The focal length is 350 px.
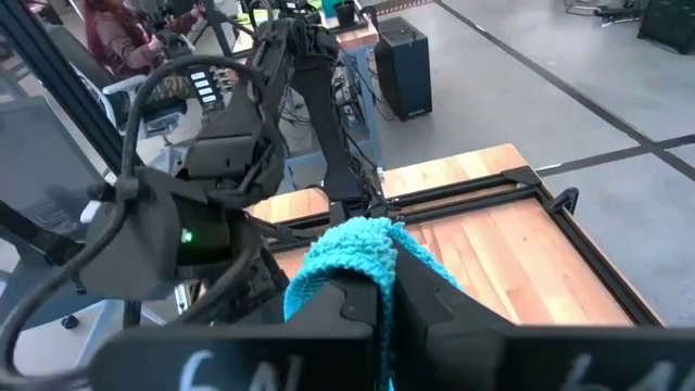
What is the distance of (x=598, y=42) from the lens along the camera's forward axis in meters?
2.840

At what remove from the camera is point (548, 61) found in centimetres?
277.9

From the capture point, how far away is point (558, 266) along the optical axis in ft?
1.944

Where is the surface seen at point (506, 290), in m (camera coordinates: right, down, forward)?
(0.265, 0.160, 0.583)

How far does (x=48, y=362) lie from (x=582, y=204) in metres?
2.640

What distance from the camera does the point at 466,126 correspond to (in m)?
2.324

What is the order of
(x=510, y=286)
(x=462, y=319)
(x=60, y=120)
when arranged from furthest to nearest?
(x=60, y=120) > (x=510, y=286) > (x=462, y=319)

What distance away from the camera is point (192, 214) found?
0.763 feet

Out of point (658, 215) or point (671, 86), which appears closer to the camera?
point (658, 215)

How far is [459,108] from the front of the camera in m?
2.519

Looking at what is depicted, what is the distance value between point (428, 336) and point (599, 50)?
3522 millimetres

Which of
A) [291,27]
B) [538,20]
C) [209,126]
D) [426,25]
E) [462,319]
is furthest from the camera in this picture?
[426,25]

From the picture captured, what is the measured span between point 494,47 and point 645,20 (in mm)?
1092

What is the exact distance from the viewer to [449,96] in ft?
8.776

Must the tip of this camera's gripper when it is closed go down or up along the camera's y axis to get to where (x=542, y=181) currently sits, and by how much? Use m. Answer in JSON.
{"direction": "up", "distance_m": 0.043}

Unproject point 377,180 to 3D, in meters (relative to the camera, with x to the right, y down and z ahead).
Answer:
(0.069, -0.029, 0.782)

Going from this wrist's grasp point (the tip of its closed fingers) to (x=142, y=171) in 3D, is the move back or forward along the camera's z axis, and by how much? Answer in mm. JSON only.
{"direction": "forward", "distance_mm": 104}

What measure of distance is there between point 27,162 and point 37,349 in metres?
0.985

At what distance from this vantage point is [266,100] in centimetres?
34.0

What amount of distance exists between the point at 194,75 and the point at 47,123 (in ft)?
2.182

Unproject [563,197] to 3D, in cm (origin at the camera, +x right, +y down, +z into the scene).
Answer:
(41.1, 0.6, 66.6)

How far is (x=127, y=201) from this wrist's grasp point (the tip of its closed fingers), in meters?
0.175

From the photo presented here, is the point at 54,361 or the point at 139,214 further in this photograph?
the point at 54,361

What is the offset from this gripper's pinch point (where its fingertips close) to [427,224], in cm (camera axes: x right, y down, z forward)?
(15.7, 4.4, 62.1)

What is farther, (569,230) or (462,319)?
(569,230)

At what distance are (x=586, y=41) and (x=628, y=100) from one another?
1006 mm

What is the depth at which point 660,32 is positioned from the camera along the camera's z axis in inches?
103.97
